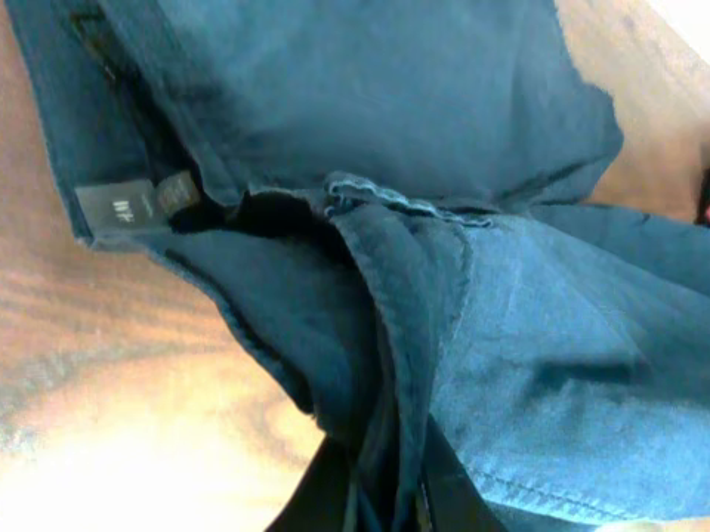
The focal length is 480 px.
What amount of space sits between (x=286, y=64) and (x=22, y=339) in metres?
0.20

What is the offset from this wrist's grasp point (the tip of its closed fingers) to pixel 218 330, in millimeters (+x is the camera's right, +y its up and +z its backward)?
(-76, 0, -161)

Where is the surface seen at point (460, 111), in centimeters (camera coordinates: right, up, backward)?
(8.5, 12.3, -37.9)

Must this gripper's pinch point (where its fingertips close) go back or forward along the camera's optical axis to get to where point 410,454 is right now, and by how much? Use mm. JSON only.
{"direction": "back", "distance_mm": 23}

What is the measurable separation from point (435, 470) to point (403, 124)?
31.0 centimetres

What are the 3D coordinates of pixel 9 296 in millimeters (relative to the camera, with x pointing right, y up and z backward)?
(-146, -13, -211)

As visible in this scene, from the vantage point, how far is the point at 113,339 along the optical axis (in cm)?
22.9

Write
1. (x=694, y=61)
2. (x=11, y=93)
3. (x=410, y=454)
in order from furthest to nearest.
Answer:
(x=694, y=61), (x=11, y=93), (x=410, y=454)

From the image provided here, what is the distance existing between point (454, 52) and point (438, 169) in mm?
107

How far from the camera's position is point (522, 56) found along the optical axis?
435 millimetres

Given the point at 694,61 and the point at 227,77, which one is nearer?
the point at 227,77

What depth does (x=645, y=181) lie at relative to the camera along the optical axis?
0.55 m

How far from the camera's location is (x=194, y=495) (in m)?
0.24

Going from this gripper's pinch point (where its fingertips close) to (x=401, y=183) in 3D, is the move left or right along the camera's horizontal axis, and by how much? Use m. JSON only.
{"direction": "right", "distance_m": 0.028}

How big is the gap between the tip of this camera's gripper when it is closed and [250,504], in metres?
0.19

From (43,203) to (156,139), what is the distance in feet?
0.19

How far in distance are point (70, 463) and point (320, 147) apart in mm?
209

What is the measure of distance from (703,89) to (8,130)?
0.86 metres

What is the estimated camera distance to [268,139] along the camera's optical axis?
11.08 inches

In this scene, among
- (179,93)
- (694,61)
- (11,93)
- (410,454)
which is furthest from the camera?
(694,61)

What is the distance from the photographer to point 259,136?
0.28 meters

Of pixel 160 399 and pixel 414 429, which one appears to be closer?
pixel 414 429

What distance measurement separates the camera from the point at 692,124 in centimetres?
64.8

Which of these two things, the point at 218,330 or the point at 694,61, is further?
the point at 694,61

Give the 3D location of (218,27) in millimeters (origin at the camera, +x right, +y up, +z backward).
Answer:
(-76, 134, -274)

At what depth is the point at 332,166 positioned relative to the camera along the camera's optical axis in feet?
1.00

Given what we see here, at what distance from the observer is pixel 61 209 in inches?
8.87
